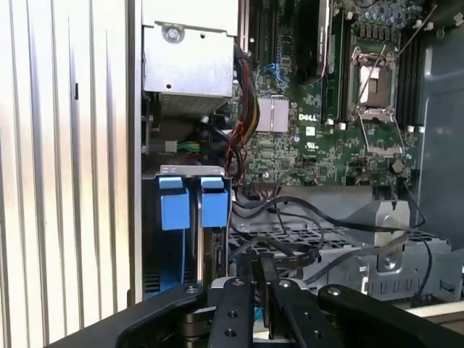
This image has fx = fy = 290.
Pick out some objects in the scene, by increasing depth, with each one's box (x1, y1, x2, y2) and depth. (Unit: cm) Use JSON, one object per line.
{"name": "blue plastic drive bracket", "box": [159, 177, 191, 231], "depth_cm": 21.4}
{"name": "blue plastic drive bracket", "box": [201, 177, 229, 228], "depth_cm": 22.0}
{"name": "black cable", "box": [199, 122, 244, 181], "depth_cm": 28.0}
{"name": "multicolored wire bundle", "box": [225, 45, 260, 174], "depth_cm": 29.8}
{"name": "black cable", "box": [303, 233, 410, 284], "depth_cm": 30.1}
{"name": "corrugated metal panel", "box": [0, 0, 130, 348], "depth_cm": 34.2}
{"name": "black cable", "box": [410, 233, 433, 307], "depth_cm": 34.9}
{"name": "silver heatsink", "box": [256, 96, 289, 133], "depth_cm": 36.2}
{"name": "black cable", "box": [270, 168, 308, 198], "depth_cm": 37.4}
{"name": "green motherboard", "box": [244, 5, 422, 186], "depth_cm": 39.3}
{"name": "black cable", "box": [380, 172, 398, 210], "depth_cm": 43.5}

